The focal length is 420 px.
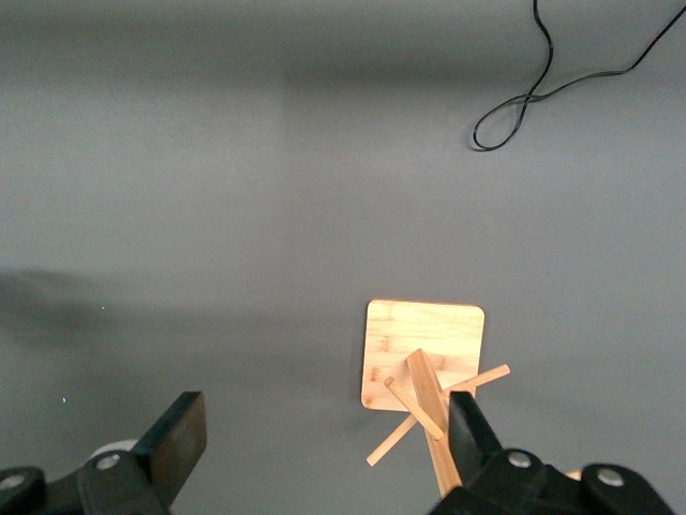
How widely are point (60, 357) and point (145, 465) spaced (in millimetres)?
631

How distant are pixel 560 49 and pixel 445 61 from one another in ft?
0.48

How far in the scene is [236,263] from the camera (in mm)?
583

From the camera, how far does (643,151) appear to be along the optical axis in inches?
21.28

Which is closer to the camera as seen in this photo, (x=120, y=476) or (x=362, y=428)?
(x=120, y=476)

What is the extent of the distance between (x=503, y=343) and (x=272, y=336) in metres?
0.33

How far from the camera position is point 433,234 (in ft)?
1.86

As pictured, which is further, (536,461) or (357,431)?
(357,431)

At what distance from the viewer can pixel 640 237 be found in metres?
0.56

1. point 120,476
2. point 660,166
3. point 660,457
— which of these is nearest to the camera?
point 120,476

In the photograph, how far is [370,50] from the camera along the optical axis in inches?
21.14

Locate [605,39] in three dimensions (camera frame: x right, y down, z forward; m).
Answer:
(0.330, -0.280, 0.524)

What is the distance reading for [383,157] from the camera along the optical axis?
21.84 inches

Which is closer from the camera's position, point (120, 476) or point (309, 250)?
point (120, 476)

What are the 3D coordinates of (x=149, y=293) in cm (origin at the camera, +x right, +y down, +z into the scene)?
(-28.3, 4.9, 59.4)

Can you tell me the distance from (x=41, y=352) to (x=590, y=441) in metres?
0.82

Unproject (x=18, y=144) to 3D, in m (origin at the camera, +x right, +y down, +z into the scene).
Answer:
(-0.455, -0.160, 0.572)

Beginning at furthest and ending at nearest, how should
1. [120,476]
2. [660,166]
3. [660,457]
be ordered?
[660,457], [660,166], [120,476]

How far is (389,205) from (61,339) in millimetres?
520

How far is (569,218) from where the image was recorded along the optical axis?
0.56 meters

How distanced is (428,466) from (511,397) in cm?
16.1

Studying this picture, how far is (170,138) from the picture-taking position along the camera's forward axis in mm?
563

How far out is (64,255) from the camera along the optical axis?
59.2cm
